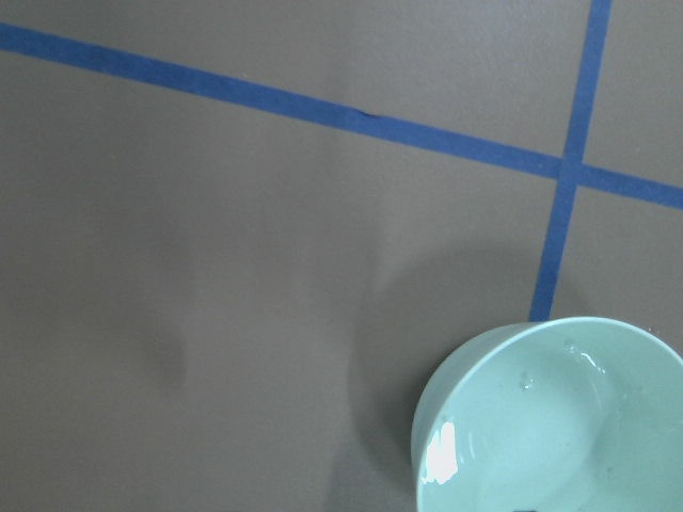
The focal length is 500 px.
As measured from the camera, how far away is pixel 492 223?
0.714 feet

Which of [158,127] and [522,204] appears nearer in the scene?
[158,127]

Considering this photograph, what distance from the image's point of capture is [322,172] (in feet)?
0.67

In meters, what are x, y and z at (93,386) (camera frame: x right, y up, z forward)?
(-0.099, -0.051, 0.198)

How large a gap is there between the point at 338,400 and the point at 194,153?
0.12m

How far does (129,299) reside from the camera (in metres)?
0.20

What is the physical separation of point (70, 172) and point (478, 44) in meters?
0.17

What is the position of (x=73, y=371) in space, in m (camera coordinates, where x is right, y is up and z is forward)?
(-0.107, -0.045, 0.196)

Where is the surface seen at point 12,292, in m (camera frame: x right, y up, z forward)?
(-0.128, -0.013, 0.192)

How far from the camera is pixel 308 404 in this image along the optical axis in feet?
0.69

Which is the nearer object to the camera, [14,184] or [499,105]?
[14,184]

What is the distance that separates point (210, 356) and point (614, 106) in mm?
209

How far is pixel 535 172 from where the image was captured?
219mm

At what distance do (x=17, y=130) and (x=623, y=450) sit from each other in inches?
11.24

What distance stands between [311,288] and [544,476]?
13.8 centimetres

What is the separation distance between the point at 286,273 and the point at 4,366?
11.6 cm

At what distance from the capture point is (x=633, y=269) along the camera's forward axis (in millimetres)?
230

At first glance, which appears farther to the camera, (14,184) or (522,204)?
(522,204)

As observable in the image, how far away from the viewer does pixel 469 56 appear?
0.695 ft

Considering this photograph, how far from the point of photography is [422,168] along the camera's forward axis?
21.2cm

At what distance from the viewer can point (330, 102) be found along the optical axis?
0.20 metres
